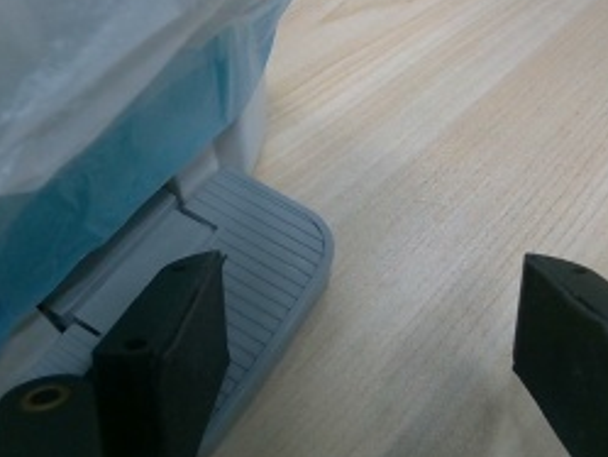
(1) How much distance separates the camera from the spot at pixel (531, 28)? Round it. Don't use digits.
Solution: Twenty centimetres.
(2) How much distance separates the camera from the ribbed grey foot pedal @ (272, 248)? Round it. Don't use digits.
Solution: Thirteen centimetres.
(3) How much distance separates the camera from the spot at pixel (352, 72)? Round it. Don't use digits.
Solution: Nineteen centimetres.
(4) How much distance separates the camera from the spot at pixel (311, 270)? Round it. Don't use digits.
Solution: Thirteen centimetres.
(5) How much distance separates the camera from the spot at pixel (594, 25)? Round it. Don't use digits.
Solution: Twenty centimetres.
